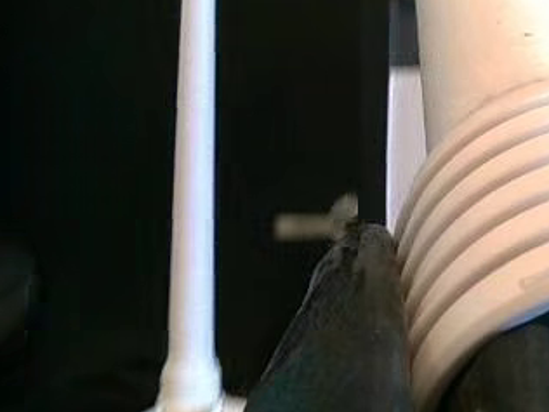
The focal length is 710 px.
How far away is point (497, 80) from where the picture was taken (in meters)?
0.089

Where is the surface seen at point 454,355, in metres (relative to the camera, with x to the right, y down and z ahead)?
(0.016, 0.014, 0.064)

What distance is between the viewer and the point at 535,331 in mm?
60

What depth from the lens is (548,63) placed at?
88mm

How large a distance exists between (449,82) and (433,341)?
4.4 cm

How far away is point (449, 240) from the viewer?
0.071 m

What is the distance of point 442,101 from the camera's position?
97mm

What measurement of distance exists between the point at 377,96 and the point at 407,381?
2.631 ft

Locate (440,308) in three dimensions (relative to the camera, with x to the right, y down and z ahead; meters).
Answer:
(0.016, 0.010, 0.067)

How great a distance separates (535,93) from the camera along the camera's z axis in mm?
78

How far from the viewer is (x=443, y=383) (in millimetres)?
65

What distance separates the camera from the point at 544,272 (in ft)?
0.198

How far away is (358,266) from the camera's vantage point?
0.248 ft

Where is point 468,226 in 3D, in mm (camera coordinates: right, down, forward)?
(19, 2, 70)
